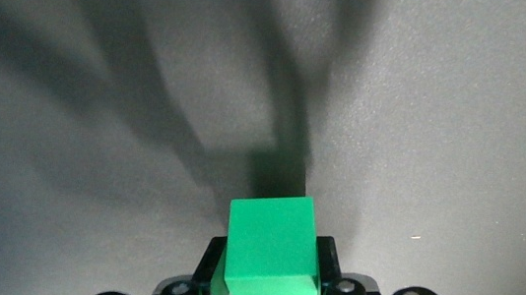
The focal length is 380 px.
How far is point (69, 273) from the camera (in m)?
0.228
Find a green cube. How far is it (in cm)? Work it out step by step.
Pixel: (271, 266)
Edges: (226, 256), (316, 251)
Apparent size = √((316 − 226)² + (256 − 251)²) = 90 px
Physical size ≈ 3.2 cm
Distance from the camera = focal length × physical size ÷ apparent size = 380 × 3.2 ÷ 90 = 13.5 cm
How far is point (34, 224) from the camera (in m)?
0.191
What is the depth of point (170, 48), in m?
0.126
